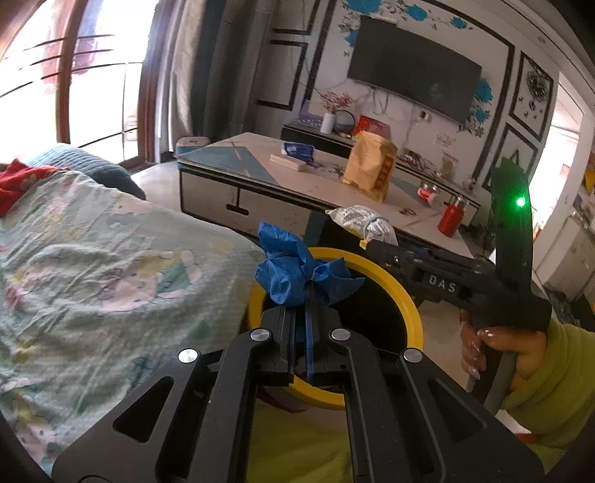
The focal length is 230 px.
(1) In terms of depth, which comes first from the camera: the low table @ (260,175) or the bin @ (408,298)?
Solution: The bin.
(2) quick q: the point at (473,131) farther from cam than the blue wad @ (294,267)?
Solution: Yep.
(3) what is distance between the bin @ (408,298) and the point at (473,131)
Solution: About 231.5 centimetres.
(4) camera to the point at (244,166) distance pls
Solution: About 89.0 centimetres.
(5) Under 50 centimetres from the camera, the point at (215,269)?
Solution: Yep.
